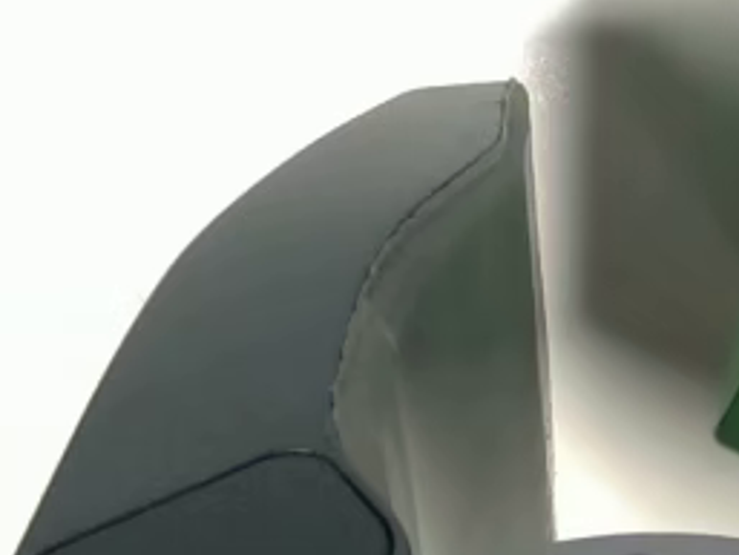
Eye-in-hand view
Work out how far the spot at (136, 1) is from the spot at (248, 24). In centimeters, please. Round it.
2 cm

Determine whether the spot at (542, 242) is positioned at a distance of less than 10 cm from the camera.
no

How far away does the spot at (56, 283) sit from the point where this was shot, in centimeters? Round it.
23 cm

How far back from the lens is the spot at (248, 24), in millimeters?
179 mm

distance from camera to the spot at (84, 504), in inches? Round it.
3 in

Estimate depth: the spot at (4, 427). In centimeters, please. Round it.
26 cm

